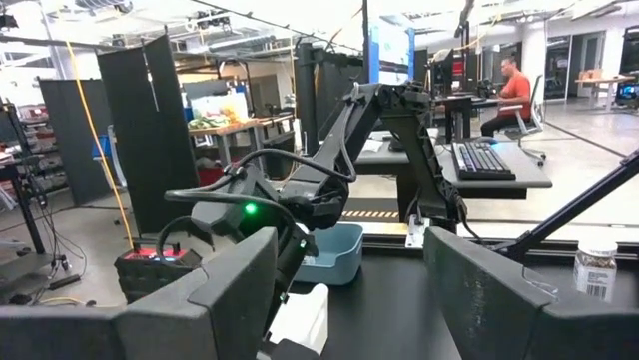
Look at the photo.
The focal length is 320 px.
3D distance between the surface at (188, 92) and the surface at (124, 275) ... 1.94 m.
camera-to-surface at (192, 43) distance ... 5.04 m.
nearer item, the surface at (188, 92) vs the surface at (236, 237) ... The surface at (236, 237).
